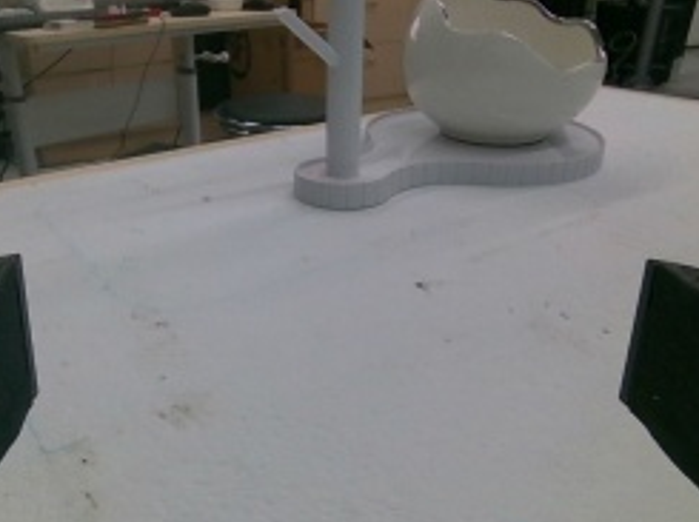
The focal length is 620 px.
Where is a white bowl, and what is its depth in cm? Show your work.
Pixel: (503, 61)
Edges: (408, 32), (584, 107)
Span in the image = √((584 − 408)² + (107 − 32)²) = 191 px
Actual span ≈ 12.4 cm
Depth = focal length × actual span / span in the image = 620 × 12.4 / 191 = 40.3 cm
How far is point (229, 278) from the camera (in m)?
0.278
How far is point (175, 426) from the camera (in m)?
0.188
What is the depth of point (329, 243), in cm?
31.0
